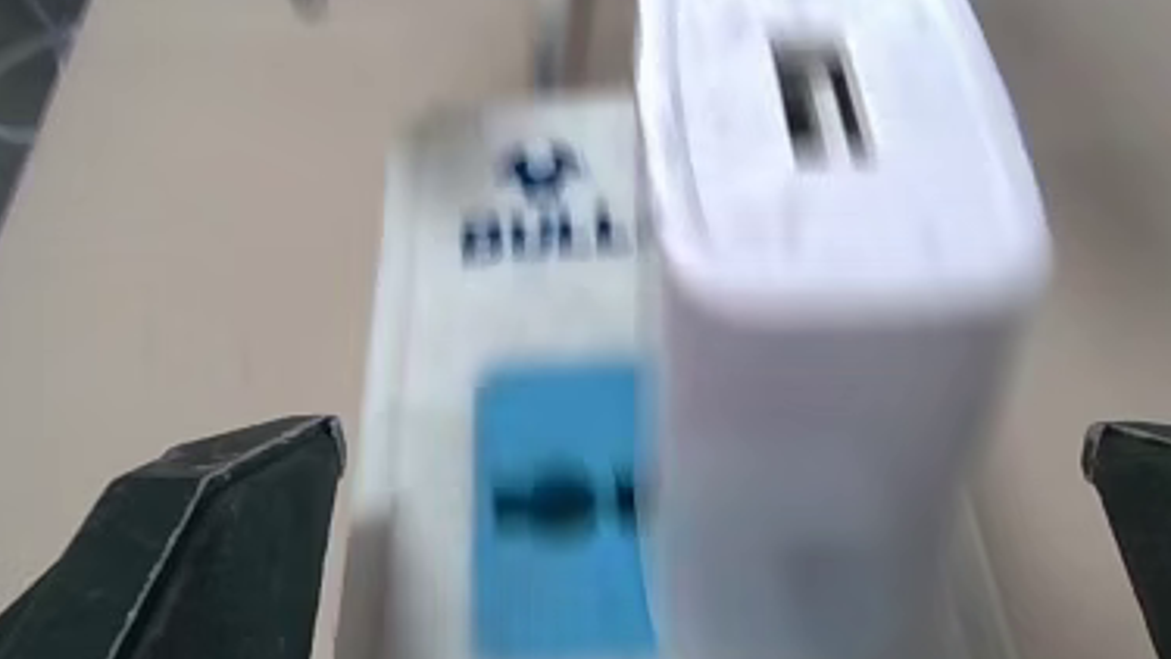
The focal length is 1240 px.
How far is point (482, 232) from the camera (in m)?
0.138
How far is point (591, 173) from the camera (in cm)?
14.2
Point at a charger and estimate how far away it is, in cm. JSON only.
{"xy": [835, 276], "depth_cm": 8.0}
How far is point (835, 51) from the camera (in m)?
0.096
